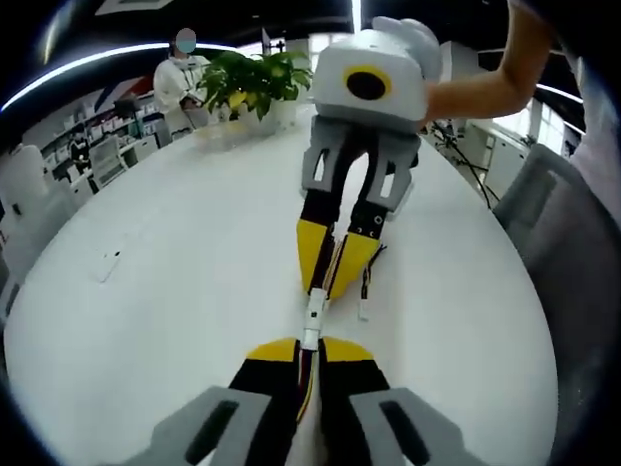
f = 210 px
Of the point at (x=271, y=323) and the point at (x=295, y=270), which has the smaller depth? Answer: point at (x=271, y=323)
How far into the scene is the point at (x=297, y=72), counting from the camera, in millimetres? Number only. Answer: 518
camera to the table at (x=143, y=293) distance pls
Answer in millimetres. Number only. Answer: 173
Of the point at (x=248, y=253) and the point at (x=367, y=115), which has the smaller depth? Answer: point at (x=367, y=115)
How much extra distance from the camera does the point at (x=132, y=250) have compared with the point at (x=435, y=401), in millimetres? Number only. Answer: 137
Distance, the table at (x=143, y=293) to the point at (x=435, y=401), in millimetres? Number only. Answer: 290
